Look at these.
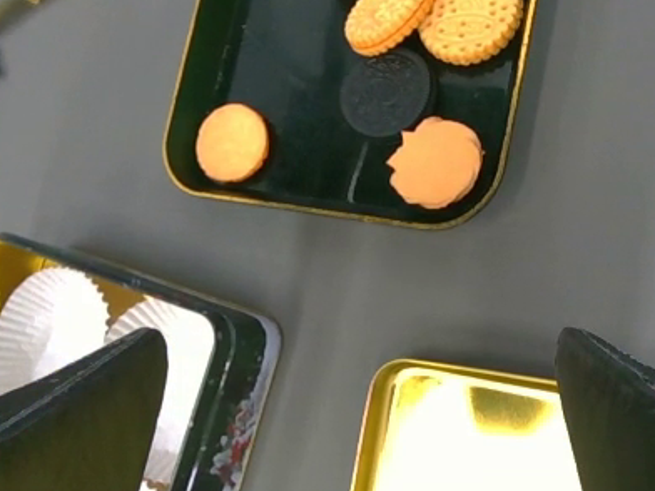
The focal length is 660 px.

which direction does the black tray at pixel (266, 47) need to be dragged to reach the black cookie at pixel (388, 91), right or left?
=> Right.
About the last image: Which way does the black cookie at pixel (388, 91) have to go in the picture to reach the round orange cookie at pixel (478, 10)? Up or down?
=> Up.
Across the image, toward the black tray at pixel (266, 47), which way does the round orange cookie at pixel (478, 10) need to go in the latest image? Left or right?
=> Left.
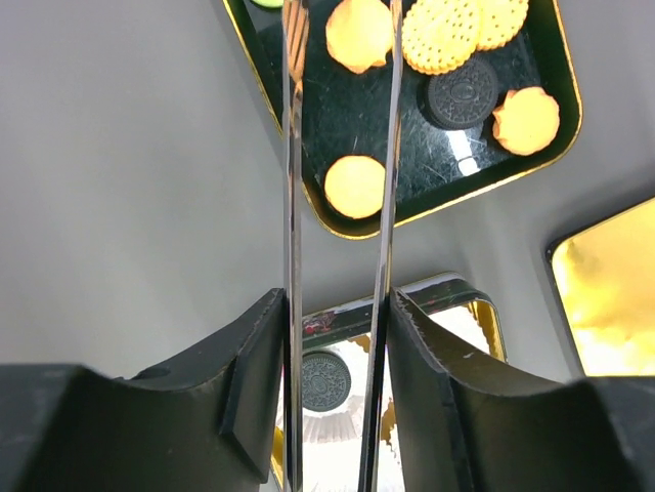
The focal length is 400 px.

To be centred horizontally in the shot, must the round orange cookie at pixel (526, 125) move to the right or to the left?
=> Left.
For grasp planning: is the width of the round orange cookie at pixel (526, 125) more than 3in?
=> No.
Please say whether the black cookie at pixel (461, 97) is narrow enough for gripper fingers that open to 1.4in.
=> No.
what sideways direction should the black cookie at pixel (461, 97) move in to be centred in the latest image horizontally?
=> Left.
